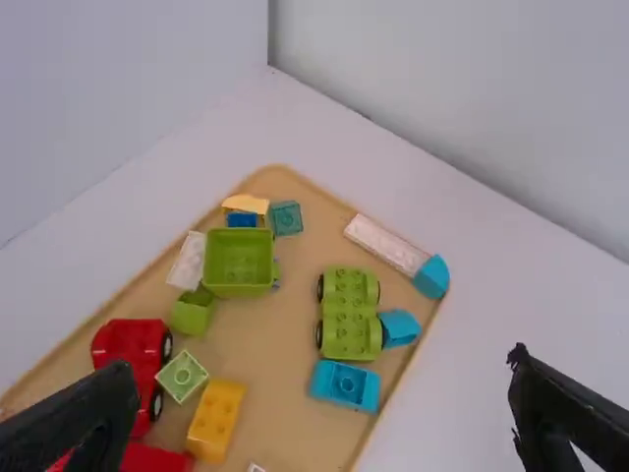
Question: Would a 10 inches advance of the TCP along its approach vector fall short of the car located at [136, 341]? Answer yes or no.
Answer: no

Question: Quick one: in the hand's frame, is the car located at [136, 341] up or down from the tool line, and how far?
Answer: The TCP, moving up or down in the gripper frame to center on the car located at [136, 341], needs to go 149 millimeters down.

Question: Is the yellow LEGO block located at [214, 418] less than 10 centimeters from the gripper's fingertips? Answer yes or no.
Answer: no

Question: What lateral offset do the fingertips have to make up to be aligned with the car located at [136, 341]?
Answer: Relative to the jaws, the side-to-side position of the car located at [136, 341] is 160 millimeters left.

